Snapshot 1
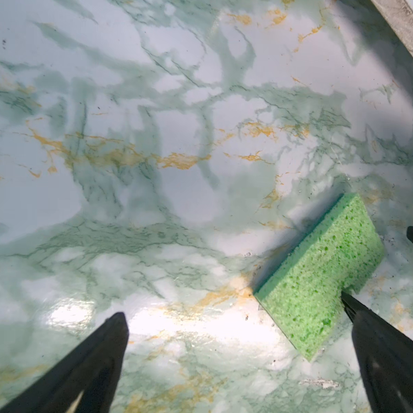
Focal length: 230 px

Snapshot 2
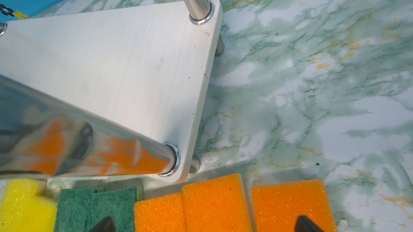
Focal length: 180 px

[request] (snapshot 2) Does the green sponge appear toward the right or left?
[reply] left
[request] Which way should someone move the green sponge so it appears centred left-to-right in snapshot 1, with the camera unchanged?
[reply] left
